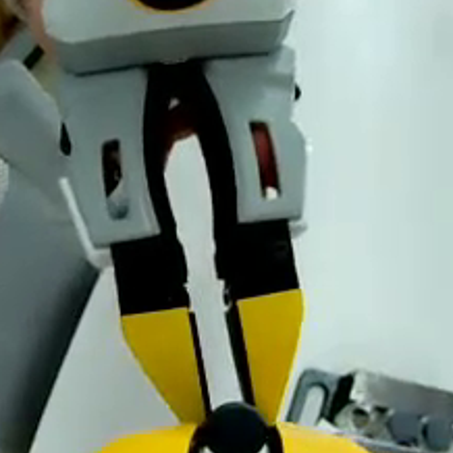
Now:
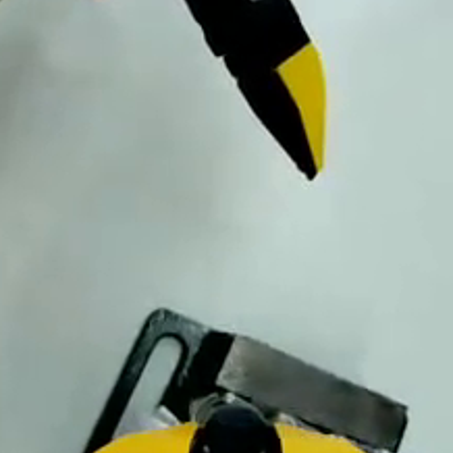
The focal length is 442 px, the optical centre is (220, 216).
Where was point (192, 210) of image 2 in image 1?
[312, 304]
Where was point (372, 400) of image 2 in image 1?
[445, 395]
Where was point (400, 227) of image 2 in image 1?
[452, 282]
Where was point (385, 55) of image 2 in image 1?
[419, 157]
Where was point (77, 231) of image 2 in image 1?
hidden
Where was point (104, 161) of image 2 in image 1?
hidden
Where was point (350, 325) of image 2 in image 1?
[429, 356]
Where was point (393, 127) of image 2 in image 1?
[435, 212]
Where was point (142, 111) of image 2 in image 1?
hidden
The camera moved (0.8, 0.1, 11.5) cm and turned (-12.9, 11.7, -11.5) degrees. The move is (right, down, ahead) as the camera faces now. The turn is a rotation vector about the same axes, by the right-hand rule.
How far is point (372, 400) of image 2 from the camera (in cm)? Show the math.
In image 1: (445, 395)
Lens distortion: too large to triangulate
Depth ≈ 15.7 cm
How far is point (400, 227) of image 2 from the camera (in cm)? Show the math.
In image 1: (452, 282)
Lens distortion: too large to triangulate
Depth ≈ 23.3 cm
